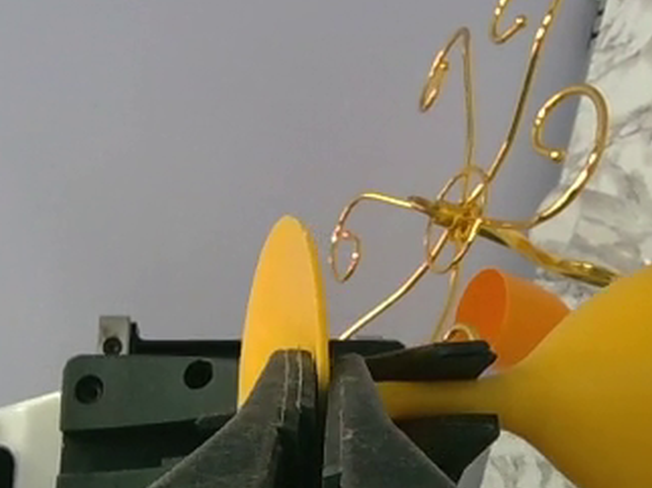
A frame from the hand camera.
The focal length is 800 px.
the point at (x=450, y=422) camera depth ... 0.16 meters
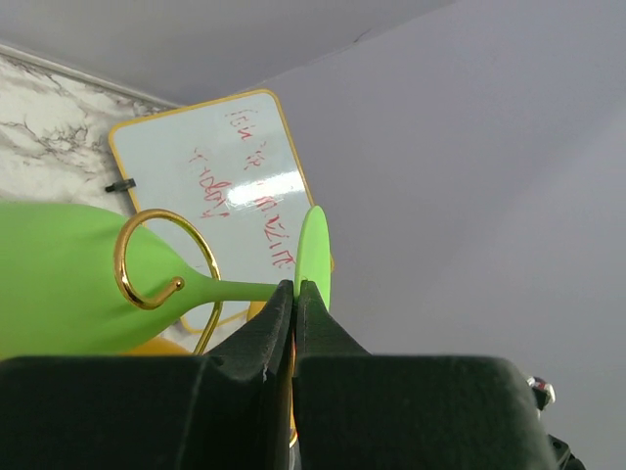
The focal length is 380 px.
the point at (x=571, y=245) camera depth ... 0.71 meters
